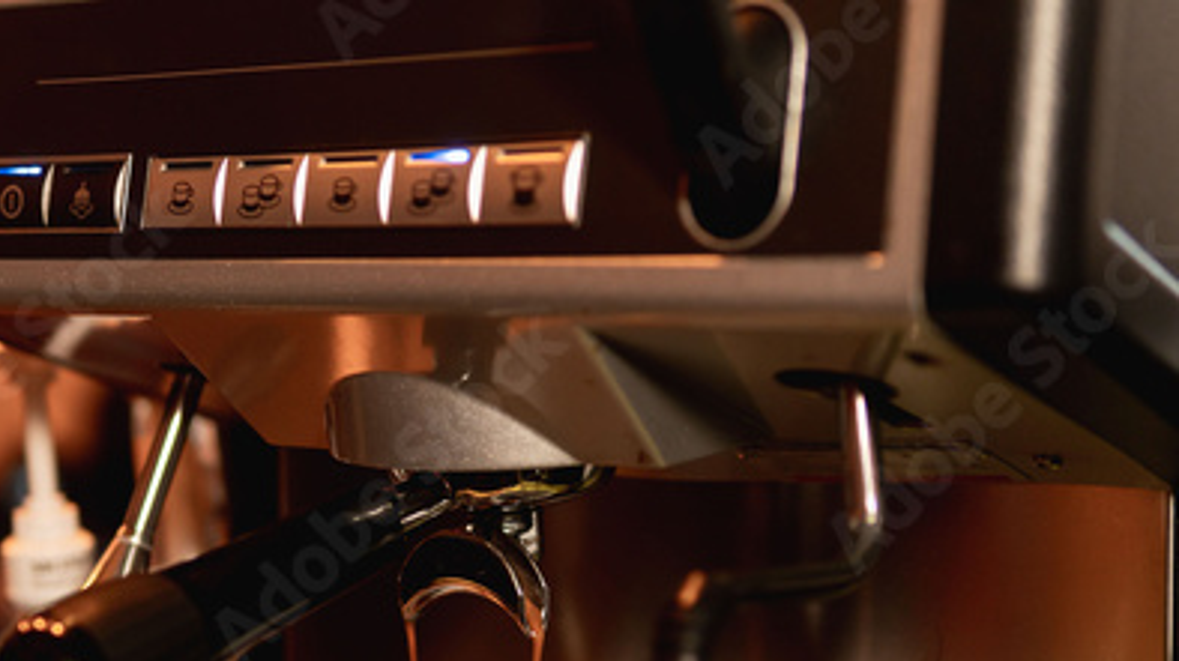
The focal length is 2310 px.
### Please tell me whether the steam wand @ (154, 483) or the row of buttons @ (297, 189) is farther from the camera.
The steam wand.

